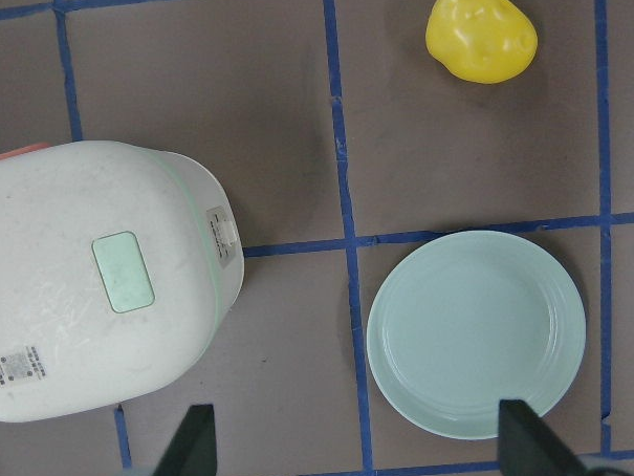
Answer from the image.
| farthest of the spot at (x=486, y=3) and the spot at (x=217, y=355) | spot at (x=217, y=355) |
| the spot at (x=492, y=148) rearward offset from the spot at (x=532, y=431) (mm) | 315 |
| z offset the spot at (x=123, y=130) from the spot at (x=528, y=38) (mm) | 67 |
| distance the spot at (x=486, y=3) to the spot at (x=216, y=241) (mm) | 282 |
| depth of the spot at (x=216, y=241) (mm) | 342 |
